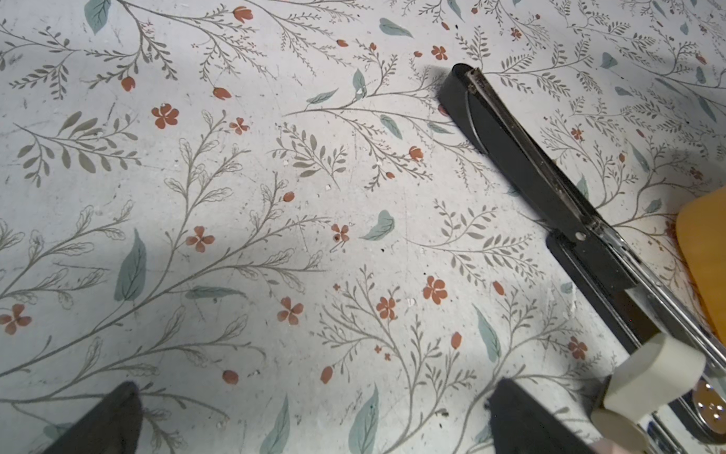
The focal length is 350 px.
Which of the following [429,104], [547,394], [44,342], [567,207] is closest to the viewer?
[44,342]

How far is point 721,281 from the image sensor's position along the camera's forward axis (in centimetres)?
31.0

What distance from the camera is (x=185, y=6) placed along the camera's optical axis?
0.769 ft

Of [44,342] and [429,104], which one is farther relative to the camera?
[429,104]

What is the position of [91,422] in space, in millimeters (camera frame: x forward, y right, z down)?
(72, -59, 39)

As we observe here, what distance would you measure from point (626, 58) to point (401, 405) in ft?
1.448

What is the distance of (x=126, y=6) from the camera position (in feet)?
0.707

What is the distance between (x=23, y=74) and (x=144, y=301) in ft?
0.487

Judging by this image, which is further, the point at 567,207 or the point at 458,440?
the point at 567,207

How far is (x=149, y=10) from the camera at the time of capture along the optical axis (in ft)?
0.729

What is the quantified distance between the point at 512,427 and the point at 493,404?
0.010 m

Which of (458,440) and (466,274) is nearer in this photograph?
(458,440)

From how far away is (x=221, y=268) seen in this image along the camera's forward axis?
0.188m

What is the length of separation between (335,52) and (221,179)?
139 mm

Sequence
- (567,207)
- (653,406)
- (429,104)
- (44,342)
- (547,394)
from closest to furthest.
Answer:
1. (44,342)
2. (653,406)
3. (547,394)
4. (567,207)
5. (429,104)

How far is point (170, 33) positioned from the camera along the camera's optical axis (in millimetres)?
222

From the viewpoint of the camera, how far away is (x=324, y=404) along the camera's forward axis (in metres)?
0.187

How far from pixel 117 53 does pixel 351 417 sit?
0.813 ft

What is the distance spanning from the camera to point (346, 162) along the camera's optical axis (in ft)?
0.794

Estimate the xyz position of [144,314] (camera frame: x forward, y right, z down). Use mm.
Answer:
(167, -109, 41)

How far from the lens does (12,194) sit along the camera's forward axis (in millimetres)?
158

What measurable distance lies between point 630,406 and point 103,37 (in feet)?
1.221

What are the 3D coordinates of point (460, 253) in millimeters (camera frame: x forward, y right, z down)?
(252, 64, 15)
